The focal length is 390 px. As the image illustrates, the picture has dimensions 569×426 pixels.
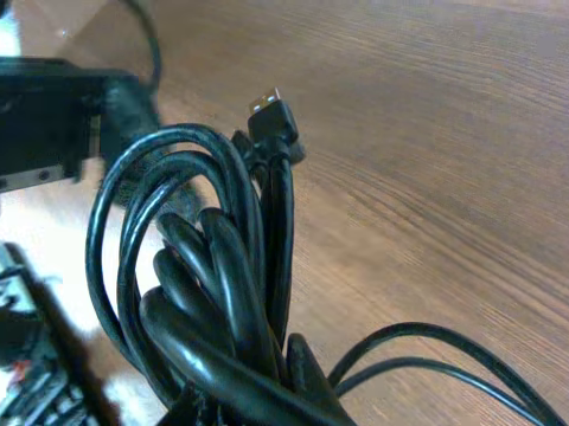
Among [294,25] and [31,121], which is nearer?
[31,121]

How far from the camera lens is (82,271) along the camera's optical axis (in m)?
0.49

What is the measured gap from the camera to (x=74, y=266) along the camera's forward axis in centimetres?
49.9

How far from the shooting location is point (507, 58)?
1.307 ft

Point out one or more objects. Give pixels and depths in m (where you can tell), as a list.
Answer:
- silver-tipped plug (272, 116)
- coils (203, 266): 0.091 m

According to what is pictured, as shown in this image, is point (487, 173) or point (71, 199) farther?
point (71, 199)

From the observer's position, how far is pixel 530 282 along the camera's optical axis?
0.993 ft

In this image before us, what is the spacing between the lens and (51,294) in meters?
0.49

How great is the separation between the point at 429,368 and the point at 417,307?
0.05 m

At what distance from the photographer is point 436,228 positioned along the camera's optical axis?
1.139 ft

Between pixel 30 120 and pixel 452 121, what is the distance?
36.3 centimetres

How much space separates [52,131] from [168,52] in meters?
0.54

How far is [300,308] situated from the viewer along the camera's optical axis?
362 millimetres

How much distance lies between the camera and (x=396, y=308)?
1.081ft

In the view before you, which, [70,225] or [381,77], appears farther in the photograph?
[70,225]

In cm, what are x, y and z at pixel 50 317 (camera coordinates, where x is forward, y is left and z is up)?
(47.5, 29.8, -13.4)

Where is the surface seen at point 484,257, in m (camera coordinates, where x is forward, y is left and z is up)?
(0.323, -0.164, -0.037)

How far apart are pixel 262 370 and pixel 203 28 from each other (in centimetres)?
67.1
